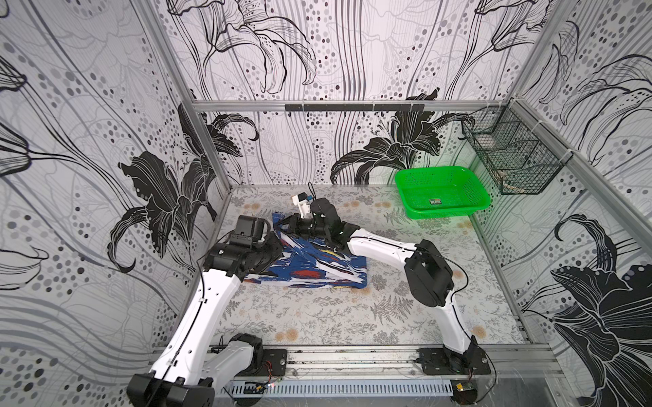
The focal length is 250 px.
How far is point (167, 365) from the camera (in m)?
0.381
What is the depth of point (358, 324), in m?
0.827
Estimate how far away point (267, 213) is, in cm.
113.3
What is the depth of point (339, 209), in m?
1.149
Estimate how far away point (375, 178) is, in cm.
125.2
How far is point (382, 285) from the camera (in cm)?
91.1
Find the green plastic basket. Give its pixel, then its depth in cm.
(423, 194), 119.4 cm
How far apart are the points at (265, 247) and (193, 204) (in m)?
0.533
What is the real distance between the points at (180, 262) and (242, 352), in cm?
47.7
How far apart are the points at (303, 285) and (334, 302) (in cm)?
12.7
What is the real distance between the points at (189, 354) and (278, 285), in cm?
51.9
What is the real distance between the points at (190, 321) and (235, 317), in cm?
47.4
